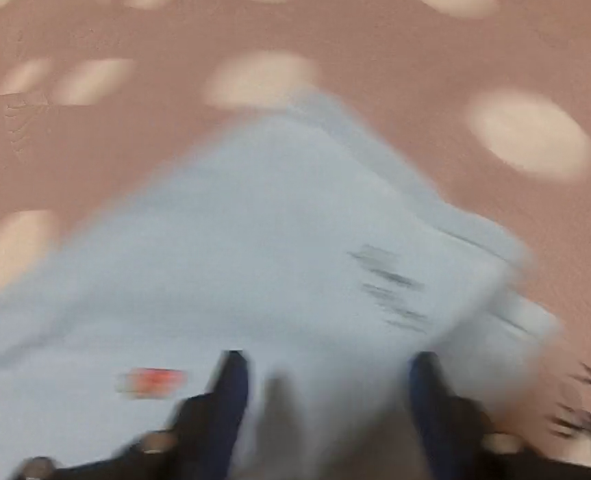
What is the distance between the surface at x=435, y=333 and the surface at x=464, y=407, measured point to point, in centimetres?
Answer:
about 6.4 cm
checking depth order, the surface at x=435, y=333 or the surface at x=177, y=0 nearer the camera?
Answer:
the surface at x=435, y=333
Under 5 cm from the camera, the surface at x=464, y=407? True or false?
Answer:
false
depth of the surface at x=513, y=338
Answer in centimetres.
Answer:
about 14.9 cm
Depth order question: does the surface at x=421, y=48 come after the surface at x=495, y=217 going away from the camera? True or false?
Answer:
true
